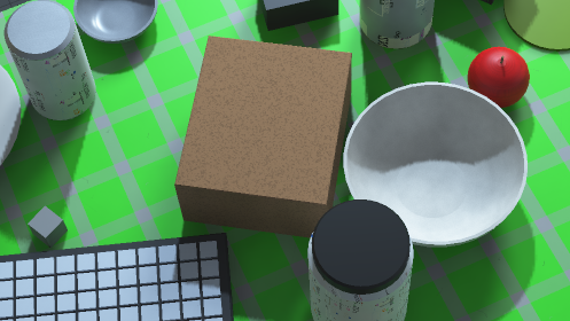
Estimate the true distance between pixel x=224, y=240 and the can @ x=51, y=59.
1) 0.23 metres
2) 0.11 metres
3) 0.98 metres
4) 0.48 metres
1
Please tell me the depth of the can @ x=51, y=59 as seen from the camera.
1) 2.58 metres
2) 1.17 metres
2
Distance of pixel x=352, y=106 relative to pixel x=213, y=41?
1) 0.16 metres
2) 0.07 metres
3) 0.33 metres
4) 0.68 metres
1
What's the depth to pixel x=224, y=240?
1) 1.20 metres
2) 0.16 metres
3) 0.32 metres
4) 0.61 metres
1
What distance is pixel x=247, y=48 from the camera at?
1) 1.22 metres
2) 0.73 metres
1
